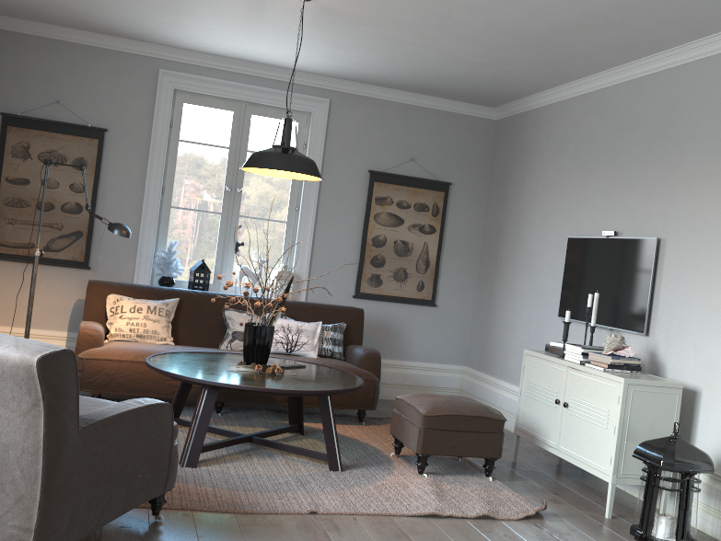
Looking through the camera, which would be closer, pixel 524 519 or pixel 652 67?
pixel 524 519

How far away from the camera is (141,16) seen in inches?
228

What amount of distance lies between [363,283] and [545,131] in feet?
6.68

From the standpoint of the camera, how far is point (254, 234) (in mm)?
7005

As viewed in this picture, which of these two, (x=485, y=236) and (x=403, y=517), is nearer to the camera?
(x=403, y=517)

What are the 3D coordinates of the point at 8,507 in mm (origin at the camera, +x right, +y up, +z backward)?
(-1203, -811, -2821)

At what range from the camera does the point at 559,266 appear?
6.14 metres

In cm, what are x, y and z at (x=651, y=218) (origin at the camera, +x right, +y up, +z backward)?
(183, 33, -512)

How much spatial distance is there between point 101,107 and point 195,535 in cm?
422

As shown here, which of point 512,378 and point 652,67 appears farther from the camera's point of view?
point 512,378

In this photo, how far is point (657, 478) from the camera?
13.2 ft

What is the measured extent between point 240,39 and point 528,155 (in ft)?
8.32

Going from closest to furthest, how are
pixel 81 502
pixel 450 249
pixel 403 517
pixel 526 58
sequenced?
pixel 81 502 → pixel 403 517 → pixel 526 58 → pixel 450 249

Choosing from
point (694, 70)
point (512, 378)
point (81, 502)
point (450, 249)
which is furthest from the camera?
point (450, 249)

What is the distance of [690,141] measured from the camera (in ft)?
15.9

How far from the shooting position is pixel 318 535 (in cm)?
358

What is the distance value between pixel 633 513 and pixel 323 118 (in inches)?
162

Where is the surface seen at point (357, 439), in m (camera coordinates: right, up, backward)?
(-0.02, -1.13, -5.50)

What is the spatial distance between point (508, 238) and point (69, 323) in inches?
146

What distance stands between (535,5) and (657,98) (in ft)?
3.99

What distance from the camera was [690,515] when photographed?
398cm

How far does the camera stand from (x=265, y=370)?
4827mm

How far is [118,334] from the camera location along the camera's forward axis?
5855 mm
